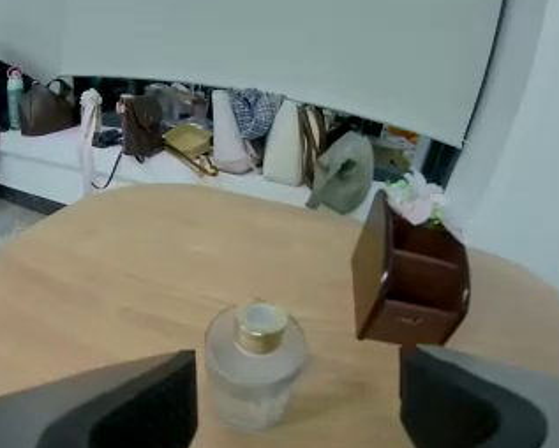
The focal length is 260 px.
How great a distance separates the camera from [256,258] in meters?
0.362

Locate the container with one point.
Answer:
(253, 365)

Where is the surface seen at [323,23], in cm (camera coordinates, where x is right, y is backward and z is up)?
(13.1, -73.3, 64.9)

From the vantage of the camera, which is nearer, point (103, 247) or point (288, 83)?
point (103, 247)

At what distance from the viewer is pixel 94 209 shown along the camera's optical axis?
0.394 metres

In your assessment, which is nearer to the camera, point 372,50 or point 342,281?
point 342,281

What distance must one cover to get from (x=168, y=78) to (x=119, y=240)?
79.6cm

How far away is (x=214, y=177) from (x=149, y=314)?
59.6cm

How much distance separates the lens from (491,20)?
622mm

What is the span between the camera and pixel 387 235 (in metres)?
0.255

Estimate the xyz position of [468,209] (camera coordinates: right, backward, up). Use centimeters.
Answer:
(64.7, -78.5, 5.3)

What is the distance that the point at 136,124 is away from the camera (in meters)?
0.764

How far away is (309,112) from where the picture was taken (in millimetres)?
879

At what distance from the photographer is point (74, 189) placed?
0.938 m

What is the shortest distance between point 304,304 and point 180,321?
0.451ft

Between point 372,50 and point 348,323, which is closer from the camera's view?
point 348,323

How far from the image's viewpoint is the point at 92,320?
0.229 metres

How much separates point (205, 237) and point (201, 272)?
7.7cm
